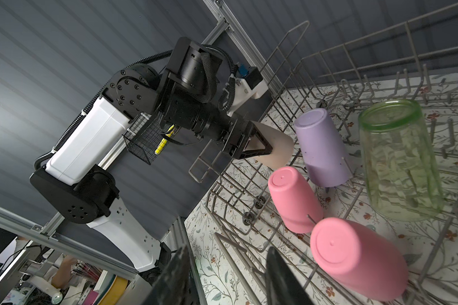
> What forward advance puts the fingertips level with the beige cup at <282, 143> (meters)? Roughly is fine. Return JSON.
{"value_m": 0.28}
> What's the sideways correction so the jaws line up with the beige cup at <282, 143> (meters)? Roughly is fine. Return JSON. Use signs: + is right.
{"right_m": 0.10}
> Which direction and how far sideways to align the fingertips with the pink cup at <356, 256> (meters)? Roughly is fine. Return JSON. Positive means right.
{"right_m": 0.13}
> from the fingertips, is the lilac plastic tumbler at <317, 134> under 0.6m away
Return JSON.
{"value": true}
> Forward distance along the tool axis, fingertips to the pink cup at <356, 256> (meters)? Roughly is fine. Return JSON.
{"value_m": 0.07}
